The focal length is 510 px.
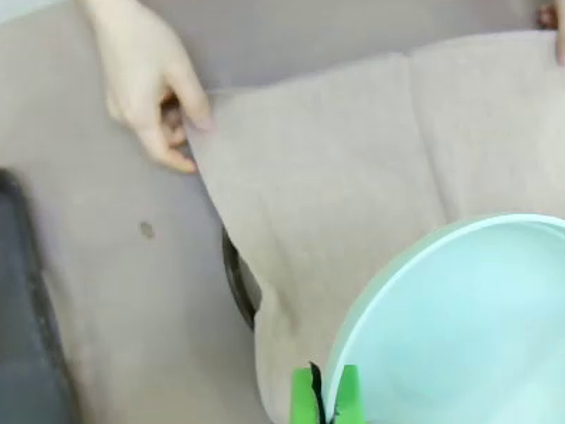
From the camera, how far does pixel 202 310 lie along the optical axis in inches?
17.10

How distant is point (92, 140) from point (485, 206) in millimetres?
363

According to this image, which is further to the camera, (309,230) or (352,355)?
(309,230)

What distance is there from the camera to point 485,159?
44.8cm

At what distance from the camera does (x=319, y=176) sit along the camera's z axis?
17.13 inches

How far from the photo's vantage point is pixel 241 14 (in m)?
0.45

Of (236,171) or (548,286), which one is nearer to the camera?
(548,286)

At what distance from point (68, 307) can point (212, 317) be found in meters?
0.13

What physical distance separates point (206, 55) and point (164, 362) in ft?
0.91

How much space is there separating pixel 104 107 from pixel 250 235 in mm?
179

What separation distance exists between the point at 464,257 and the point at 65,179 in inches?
15.28

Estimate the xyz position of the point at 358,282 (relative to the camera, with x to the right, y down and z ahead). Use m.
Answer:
(0.065, 0.060, 0.433)

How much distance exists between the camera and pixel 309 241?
0.43 metres

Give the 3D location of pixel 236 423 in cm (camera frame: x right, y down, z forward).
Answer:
(-4.2, 18.8, 43.0)

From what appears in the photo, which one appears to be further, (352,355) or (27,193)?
(27,193)

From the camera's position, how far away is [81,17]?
445 millimetres

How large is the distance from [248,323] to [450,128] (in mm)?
249

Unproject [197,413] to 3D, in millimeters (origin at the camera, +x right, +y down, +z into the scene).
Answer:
(-76, 179, 428)

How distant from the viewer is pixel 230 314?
43.6 centimetres

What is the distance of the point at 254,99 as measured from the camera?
424mm

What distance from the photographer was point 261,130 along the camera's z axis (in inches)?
16.76
